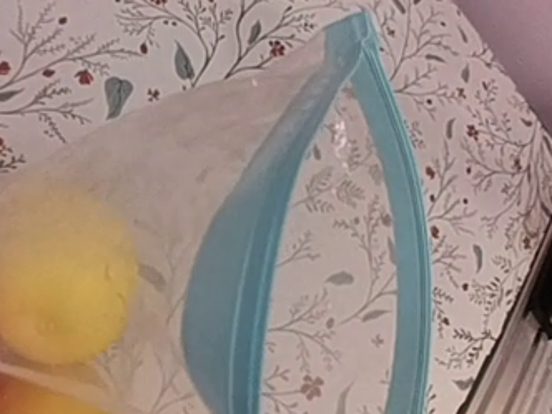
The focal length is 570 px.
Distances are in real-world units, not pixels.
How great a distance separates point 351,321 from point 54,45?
0.928ft

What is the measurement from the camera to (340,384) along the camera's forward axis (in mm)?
384

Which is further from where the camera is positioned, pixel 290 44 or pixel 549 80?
pixel 549 80

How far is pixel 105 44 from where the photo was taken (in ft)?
1.208

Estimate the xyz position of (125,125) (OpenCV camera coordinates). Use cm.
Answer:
(-9.6, -5.2, 35.1)

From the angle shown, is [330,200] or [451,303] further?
[451,303]

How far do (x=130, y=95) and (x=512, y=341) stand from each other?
0.398 m

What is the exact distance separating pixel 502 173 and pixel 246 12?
0.316 metres

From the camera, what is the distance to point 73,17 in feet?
1.183

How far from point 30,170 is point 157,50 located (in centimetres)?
13.5

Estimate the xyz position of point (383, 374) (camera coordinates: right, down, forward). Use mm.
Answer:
(80, 125, 405)

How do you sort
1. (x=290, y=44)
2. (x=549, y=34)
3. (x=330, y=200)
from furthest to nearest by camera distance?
(x=549, y=34), (x=290, y=44), (x=330, y=200)

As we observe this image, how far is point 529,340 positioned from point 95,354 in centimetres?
43.0

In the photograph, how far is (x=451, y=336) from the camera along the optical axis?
0.451 meters

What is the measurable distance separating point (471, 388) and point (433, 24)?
1.261 ft

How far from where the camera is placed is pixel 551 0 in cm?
62.1

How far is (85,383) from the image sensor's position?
22.7 centimetres

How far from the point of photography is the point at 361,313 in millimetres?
409

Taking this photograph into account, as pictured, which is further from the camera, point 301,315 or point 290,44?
point 290,44

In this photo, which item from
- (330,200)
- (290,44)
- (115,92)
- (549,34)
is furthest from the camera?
(549,34)

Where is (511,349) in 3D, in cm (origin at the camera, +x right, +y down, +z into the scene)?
(22.0, 13.3, 48.8)

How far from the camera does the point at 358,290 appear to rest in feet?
1.354

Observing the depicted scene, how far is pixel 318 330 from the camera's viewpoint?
0.386m
